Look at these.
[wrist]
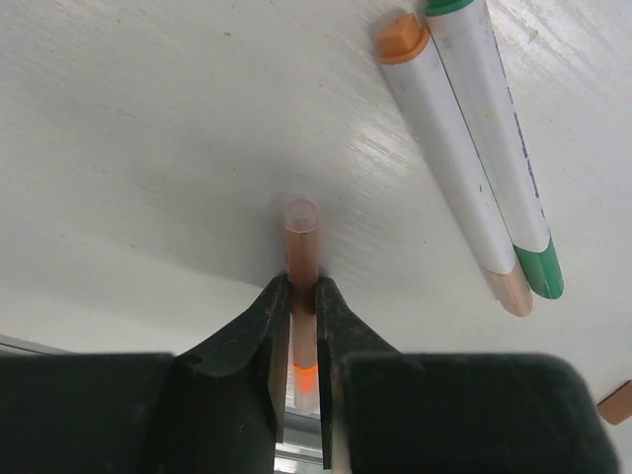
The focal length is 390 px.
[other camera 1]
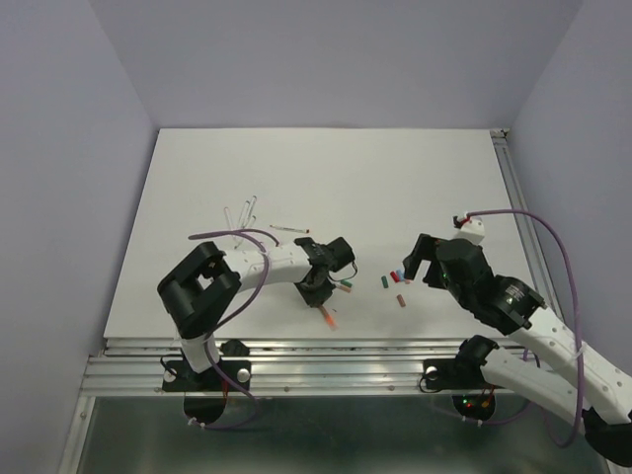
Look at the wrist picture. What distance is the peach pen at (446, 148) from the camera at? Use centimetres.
11.3 centimeters

